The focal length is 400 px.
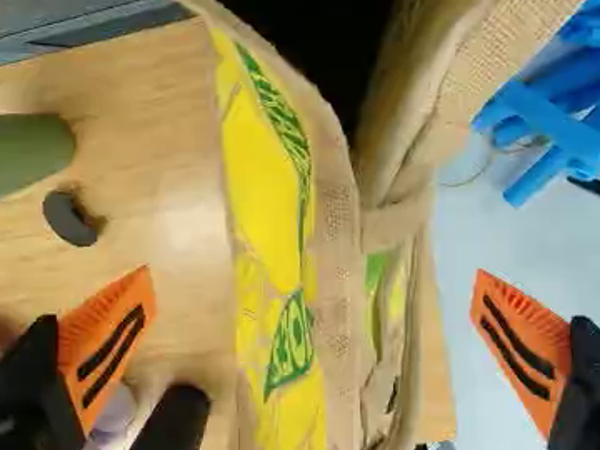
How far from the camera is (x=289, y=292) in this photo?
0.324 m

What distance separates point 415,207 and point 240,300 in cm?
29.0

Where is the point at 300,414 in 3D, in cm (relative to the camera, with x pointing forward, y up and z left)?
(28.8, -13.0, -0.1)

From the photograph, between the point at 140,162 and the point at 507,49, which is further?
the point at 140,162

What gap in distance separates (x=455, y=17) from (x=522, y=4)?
2.3 centimetres

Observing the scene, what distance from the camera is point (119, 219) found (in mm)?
491

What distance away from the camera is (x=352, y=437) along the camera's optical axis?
0.207 metres

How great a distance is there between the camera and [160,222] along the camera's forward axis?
48.9 cm

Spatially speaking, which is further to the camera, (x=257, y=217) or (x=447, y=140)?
(x=257, y=217)

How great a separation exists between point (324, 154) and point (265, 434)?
0.883ft

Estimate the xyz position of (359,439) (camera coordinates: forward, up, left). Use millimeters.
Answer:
(209, -107, -30)

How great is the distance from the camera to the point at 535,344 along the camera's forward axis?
0.317 ft

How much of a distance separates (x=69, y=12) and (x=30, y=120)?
0.131m

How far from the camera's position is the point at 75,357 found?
0.310ft

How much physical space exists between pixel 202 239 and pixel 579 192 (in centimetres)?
113.5

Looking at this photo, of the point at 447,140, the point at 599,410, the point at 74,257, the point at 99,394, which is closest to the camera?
the point at 599,410

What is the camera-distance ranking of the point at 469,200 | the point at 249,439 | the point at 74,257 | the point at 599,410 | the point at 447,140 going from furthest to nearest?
the point at 469,200
the point at 74,257
the point at 249,439
the point at 447,140
the point at 599,410

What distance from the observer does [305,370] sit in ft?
0.945

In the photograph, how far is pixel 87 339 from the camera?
0.100m

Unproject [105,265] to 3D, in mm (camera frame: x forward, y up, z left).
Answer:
(515, -51, 244)

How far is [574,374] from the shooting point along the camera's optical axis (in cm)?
8.4

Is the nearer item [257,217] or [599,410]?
[599,410]

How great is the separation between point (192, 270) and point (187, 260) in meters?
0.015
